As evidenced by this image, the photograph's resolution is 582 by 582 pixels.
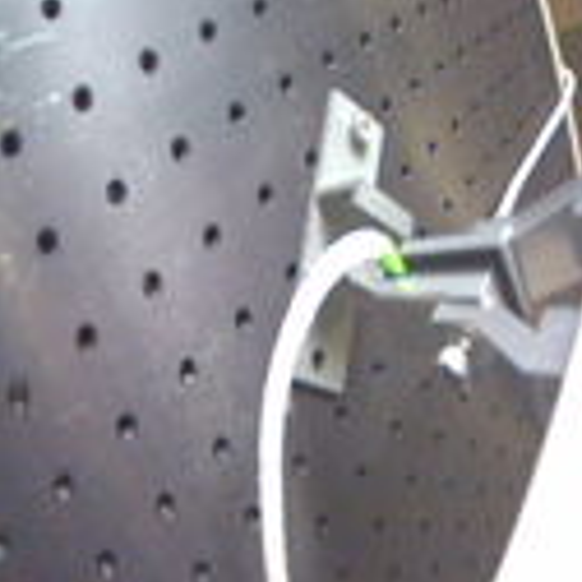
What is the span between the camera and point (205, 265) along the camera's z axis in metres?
0.159

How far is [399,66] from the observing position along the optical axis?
21.6 cm

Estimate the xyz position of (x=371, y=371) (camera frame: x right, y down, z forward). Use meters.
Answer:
(0.034, 0.026, 0.205)

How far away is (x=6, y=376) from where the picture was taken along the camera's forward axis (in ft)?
0.399

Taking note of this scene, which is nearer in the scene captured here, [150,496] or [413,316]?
[413,316]

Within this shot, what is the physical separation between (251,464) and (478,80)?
204mm

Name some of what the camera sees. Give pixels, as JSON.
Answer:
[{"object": "cable", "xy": [274, 394]}]

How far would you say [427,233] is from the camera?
227 mm

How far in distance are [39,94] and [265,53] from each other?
3.27 inches

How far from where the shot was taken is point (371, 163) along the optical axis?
0.200 metres

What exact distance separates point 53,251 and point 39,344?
0.088 ft

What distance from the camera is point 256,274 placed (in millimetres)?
171

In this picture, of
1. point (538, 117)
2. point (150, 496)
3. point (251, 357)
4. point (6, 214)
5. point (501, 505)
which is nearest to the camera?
point (6, 214)

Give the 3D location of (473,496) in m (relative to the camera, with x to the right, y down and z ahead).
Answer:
(0.105, 0.089, 0.256)

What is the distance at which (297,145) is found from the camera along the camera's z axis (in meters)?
0.181

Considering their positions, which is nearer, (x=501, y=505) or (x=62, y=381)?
(x=62, y=381)

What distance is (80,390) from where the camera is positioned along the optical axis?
0.135 m

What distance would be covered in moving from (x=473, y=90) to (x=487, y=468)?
166 millimetres
